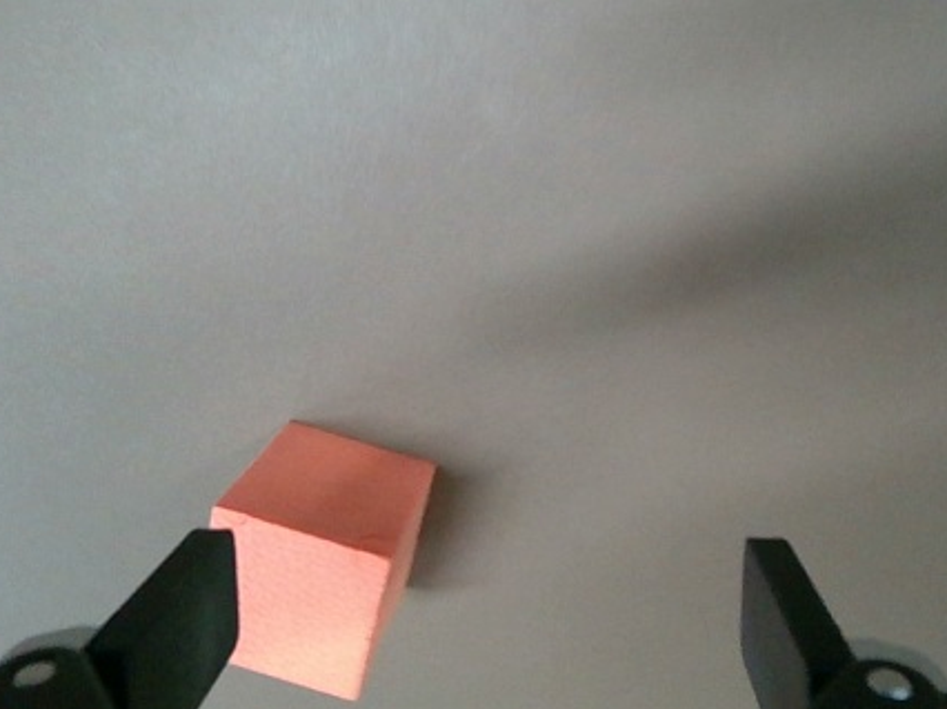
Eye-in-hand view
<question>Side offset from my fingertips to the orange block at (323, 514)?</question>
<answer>About 6.2 cm to the left.</answer>
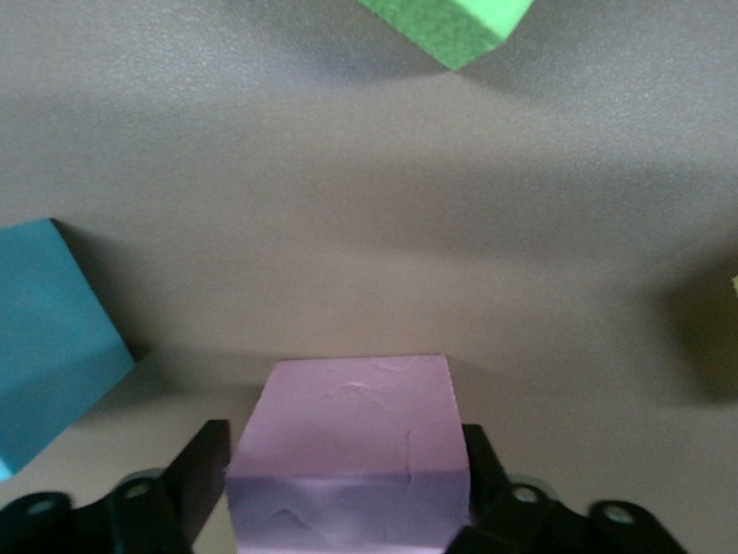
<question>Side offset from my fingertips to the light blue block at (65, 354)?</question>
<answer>About 8.7 cm to the left.</answer>
